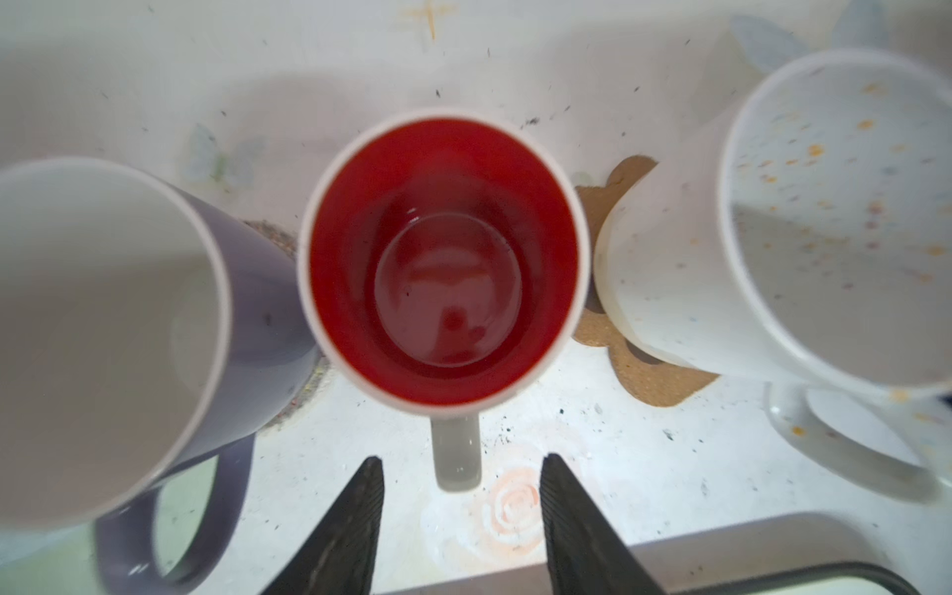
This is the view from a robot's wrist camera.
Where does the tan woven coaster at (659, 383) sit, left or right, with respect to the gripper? Right, no doubt.
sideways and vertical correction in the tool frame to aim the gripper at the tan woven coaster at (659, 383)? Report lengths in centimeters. Shift 10.5 cm to the right and 3.4 cm down.
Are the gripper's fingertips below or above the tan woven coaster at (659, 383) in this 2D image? The gripper's fingertips appear below the tan woven coaster at (659, 383) in the 2D image.
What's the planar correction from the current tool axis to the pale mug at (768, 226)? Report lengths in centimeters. Aligning the claw with the pale mug at (768, 226) in the gripper frame takes 14.5 cm to the right and 4.1 cm up.
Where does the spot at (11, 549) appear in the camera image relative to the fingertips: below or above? In the camera image, the spot at (11, 549) is below the fingertips.
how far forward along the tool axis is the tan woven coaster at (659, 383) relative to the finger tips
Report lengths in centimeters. Something like 7.4 cm.
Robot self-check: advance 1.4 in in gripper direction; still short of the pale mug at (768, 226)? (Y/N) Y
